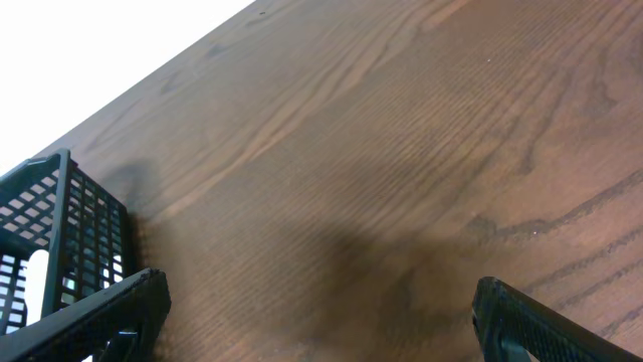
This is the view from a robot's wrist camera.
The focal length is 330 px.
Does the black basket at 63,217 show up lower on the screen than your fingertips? no
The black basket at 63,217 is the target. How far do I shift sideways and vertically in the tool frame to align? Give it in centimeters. 19 cm left, then 5 cm down
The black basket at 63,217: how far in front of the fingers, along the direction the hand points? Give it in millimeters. 134 mm
